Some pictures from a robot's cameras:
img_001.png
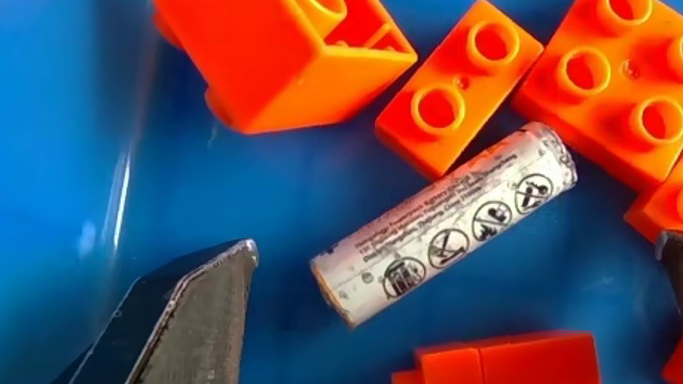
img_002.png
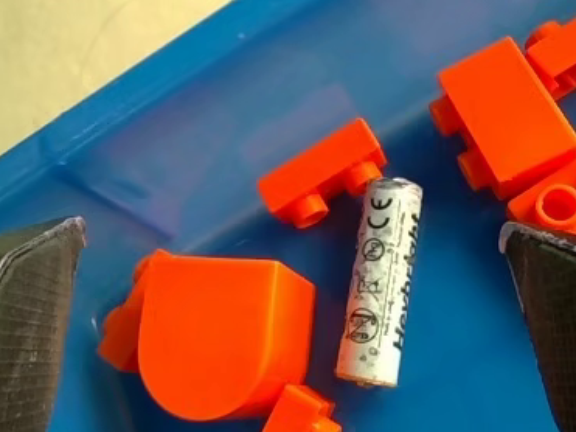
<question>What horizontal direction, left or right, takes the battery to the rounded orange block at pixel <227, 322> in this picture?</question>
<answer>Left.</answer>
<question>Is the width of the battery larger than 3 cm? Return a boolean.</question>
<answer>False</answer>
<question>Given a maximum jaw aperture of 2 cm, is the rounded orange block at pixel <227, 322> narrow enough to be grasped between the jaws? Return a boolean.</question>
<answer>False</answer>
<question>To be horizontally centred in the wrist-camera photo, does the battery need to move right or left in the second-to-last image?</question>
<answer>Left.</answer>
